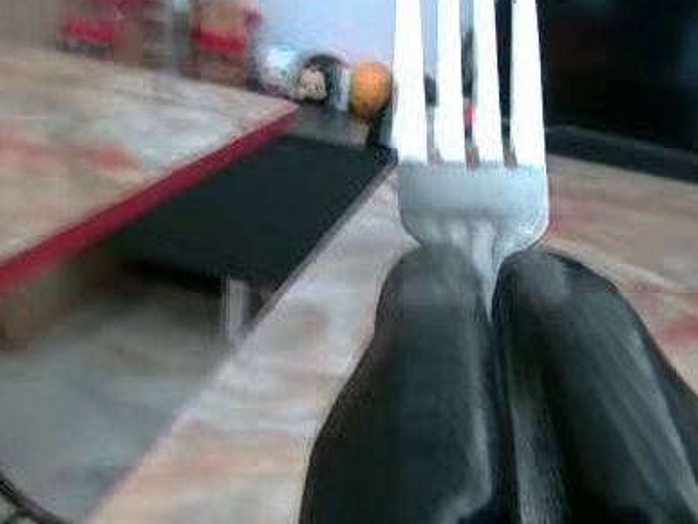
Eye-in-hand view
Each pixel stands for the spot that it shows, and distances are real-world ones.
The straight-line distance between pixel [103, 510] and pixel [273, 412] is 3 inches.
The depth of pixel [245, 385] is 13 inches.
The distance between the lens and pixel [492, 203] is 4 inches.
